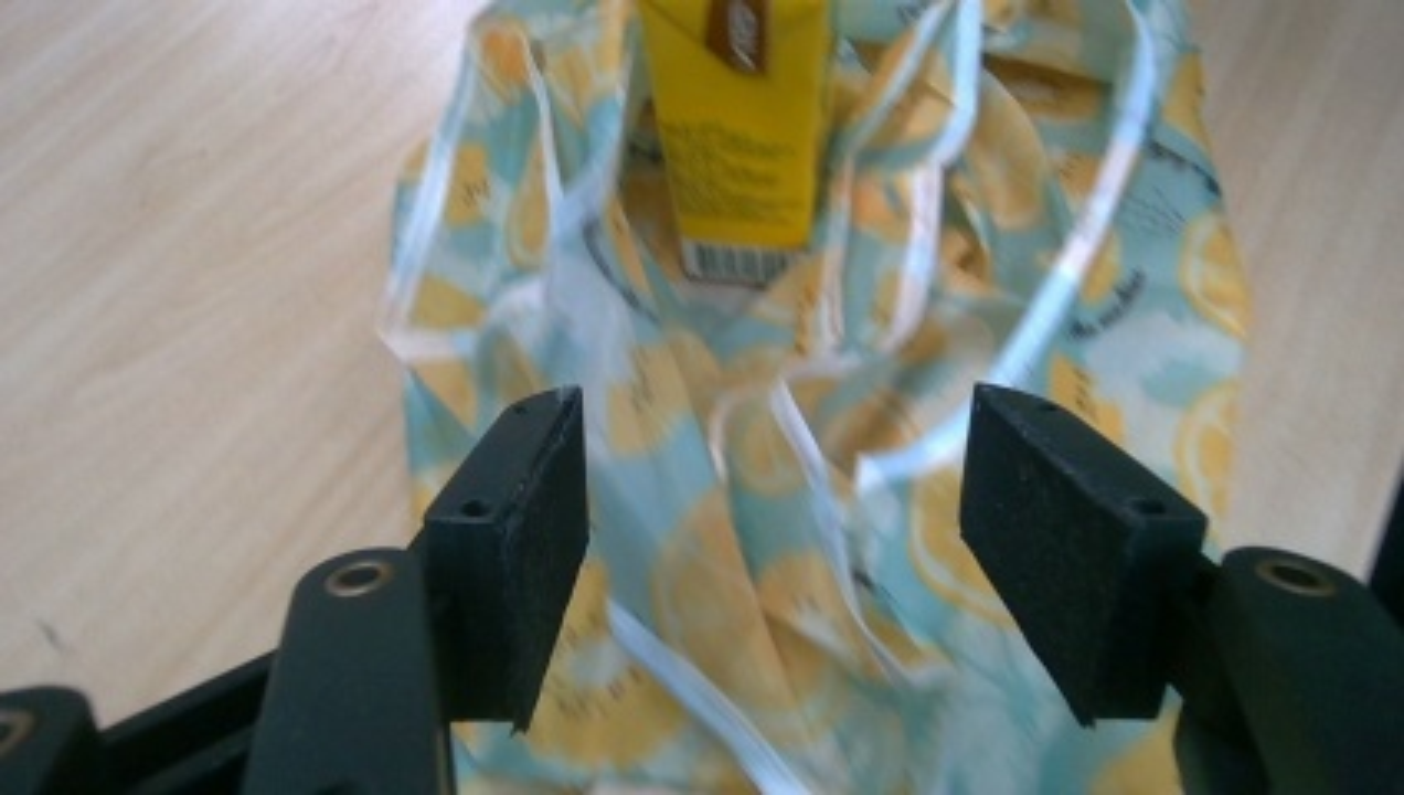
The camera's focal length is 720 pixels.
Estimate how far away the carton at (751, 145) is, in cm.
18.2
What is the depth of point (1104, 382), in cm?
20.4
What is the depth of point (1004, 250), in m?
0.217
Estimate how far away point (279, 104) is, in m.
0.297
